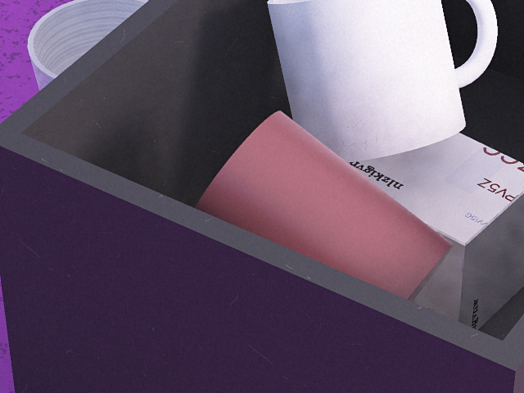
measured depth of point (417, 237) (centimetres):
84.0
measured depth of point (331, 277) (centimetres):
77.1
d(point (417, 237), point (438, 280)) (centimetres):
11.6
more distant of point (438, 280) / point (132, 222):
point (438, 280)
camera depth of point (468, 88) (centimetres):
113.9
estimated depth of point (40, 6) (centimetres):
120.9
